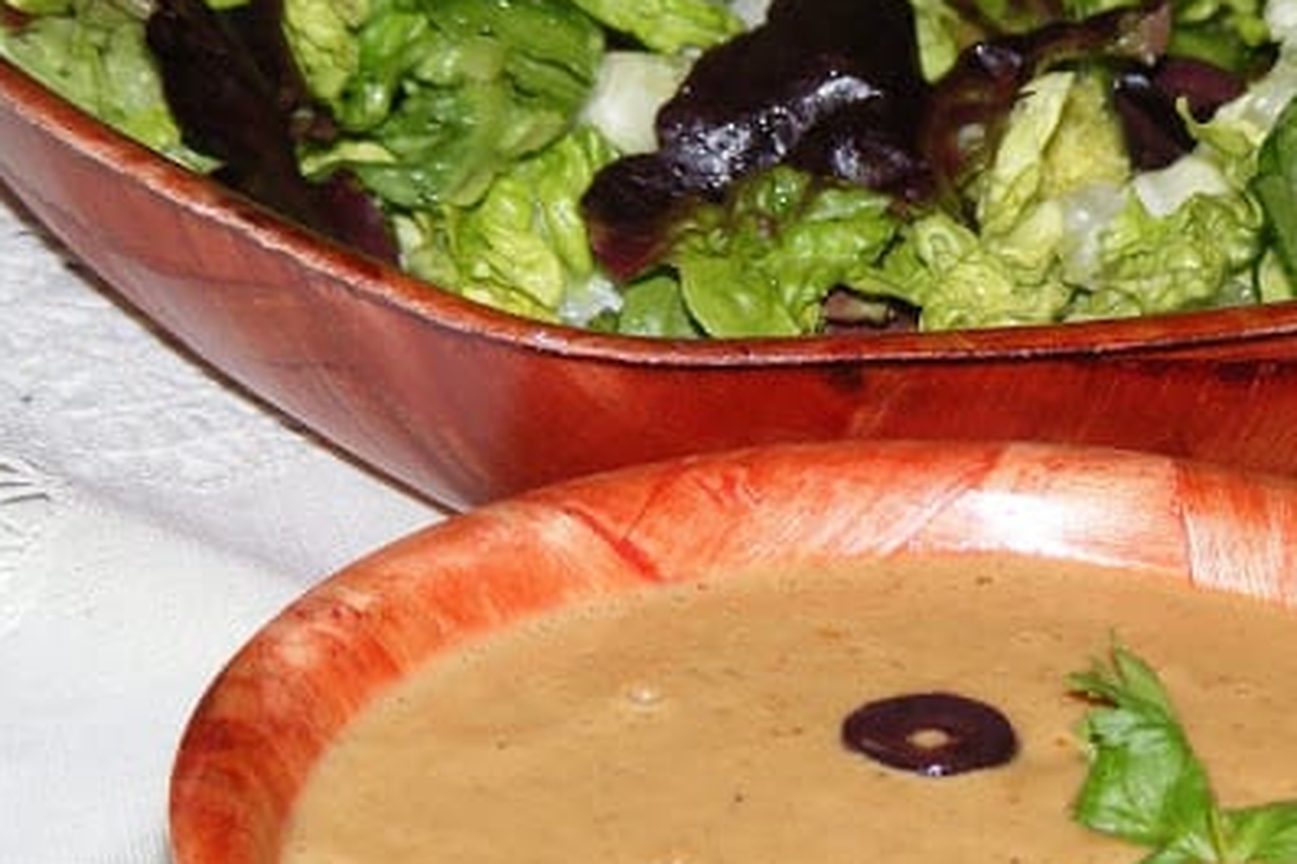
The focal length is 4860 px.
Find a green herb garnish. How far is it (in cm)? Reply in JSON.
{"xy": [1184, 797], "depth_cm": 43.8}
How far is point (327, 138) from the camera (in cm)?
60.0
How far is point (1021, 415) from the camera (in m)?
0.51
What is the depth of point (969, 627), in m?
0.48
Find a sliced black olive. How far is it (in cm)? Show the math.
Pixel: (930, 735)
Edges: (842, 728), (1015, 738)
Span in pixels = √((1015 - 842)² + (738 - 728)²) = 173 px
Actual span ≈ 1.6 cm
Distance from the camera = focal length × actual span / span in pixels = 4860 × 1.6 / 173 = 44.9 cm
